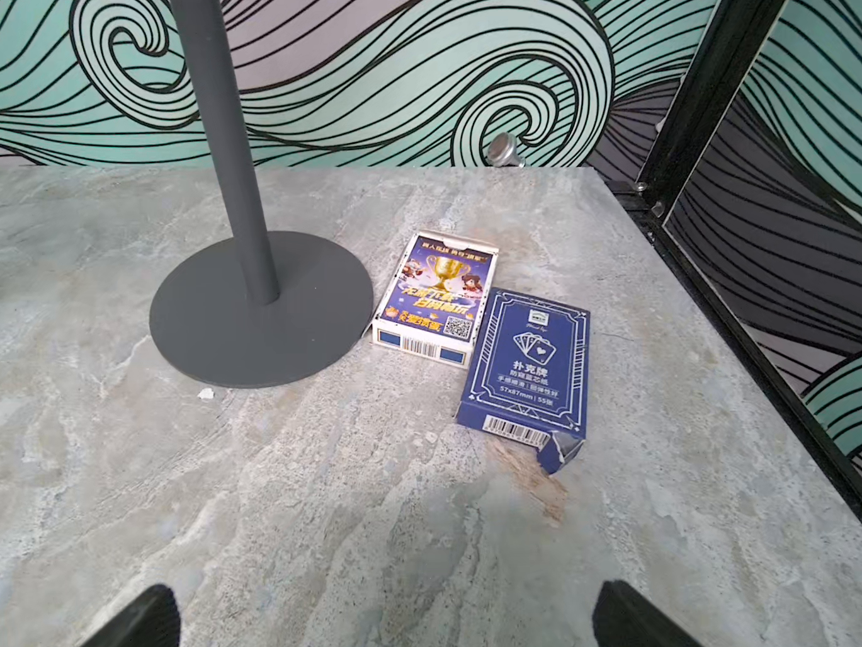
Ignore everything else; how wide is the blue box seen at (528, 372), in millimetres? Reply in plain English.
The width across the blue box seen at (528, 372) works out to 60 mm.
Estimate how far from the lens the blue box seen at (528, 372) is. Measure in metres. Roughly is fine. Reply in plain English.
The blue box seen at (528, 372) is at a depth of 0.23 m.
